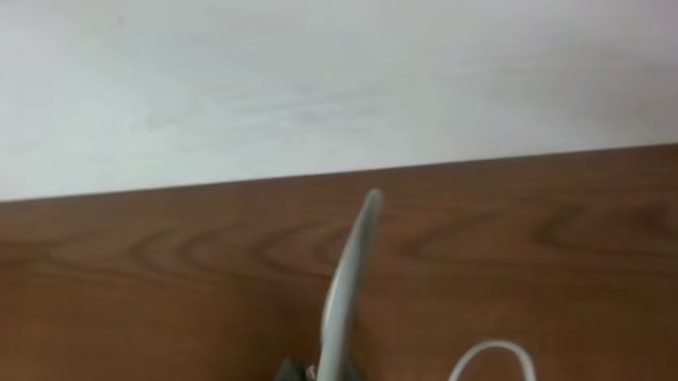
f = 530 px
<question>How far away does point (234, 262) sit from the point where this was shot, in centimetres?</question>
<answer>66.2cm.</answer>
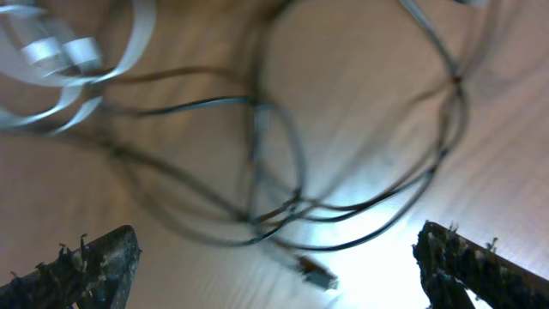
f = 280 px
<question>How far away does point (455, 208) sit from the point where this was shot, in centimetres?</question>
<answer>27.0cm.</answer>
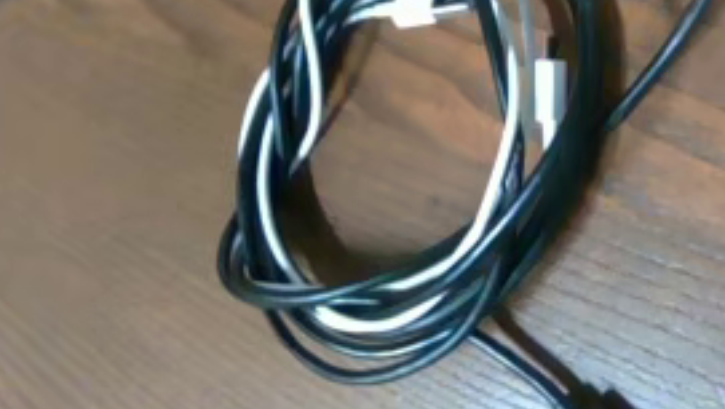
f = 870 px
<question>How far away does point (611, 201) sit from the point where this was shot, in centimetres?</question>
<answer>23.3cm.</answer>
